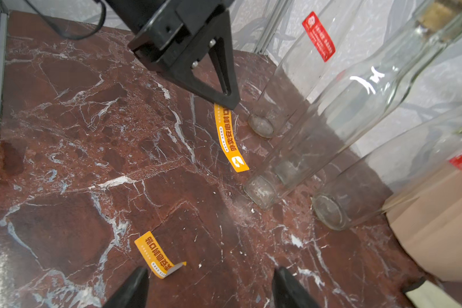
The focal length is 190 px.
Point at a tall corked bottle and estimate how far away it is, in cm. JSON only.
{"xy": [292, 83], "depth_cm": 33.7}
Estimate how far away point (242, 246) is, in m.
0.261
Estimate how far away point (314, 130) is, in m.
0.211
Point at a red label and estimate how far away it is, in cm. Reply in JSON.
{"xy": [319, 36], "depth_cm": 28.8}
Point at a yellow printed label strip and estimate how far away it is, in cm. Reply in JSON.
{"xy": [222, 113], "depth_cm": 20.0}
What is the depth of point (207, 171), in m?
0.313
